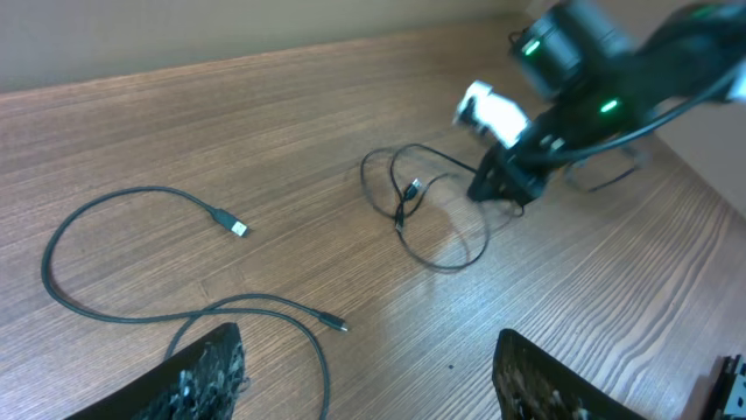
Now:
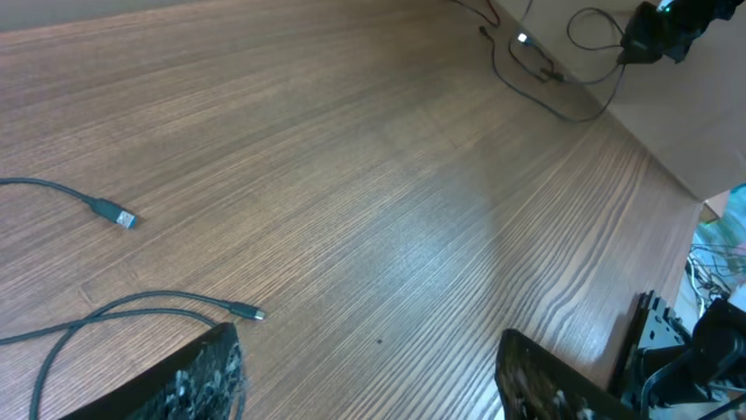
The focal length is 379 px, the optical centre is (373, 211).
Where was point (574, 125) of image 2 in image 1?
[647, 174]
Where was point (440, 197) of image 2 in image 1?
[511, 235]
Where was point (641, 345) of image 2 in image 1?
[728, 412]
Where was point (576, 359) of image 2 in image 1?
[651, 416]
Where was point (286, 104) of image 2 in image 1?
[373, 138]
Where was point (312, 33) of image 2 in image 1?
[398, 76]
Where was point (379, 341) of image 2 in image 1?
[450, 366]
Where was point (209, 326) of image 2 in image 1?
[300, 330]
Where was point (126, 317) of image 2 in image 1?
[234, 314]
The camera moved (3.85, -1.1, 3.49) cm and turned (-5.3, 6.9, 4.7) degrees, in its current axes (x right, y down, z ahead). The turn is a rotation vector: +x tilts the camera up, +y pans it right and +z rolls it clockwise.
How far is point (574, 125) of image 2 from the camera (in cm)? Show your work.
Same point in image 1: (647, 174)
Lens distortion: small
Without the rotation = (647, 174) rotated by (5.3, -6.9, -4.7) degrees = (581, 123)
Parallax in x = 581 - 574 = 7 px, too small to triangulate
Depth ≈ 75.3 cm
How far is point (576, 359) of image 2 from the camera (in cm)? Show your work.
Same point in image 1: (651, 416)
Lens distortion: small
Without the rotation = (651, 416) rotated by (5.3, -6.9, -4.7) degrees = (590, 341)
Parallax in y = 341 - 359 = -18 px
Pixels from centre = 341 - 211 = 130 px
Depth = (focal length · move down - pixels from centre · move ahead) / parallax = (379 · (-1.1) - 130 · 3.49) / (-18) = (-416.9 - 453.7) / (-18) = -870.6 / (-18) = 48.4 cm
